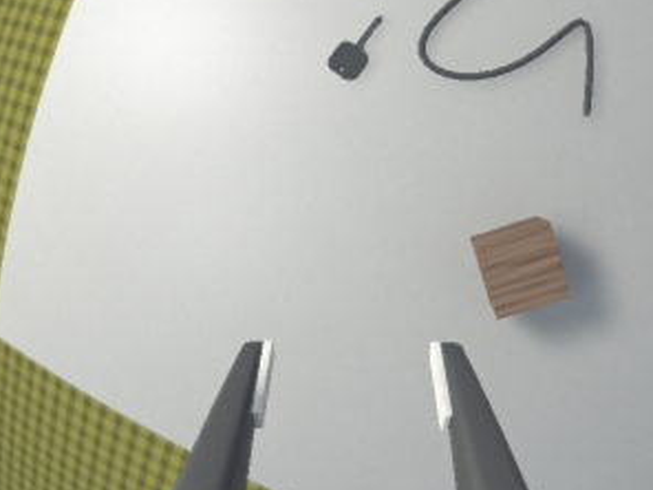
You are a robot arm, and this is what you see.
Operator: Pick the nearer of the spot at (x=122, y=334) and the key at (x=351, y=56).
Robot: the key at (x=351, y=56)
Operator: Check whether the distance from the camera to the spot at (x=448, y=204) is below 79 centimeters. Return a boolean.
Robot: true
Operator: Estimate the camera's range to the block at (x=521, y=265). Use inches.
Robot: 12.5 inches
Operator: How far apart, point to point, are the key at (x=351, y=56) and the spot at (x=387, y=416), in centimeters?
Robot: 27.8 centimeters
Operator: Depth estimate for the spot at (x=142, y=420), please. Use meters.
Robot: 0.450 meters
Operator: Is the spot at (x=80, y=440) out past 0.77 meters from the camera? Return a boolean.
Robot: true
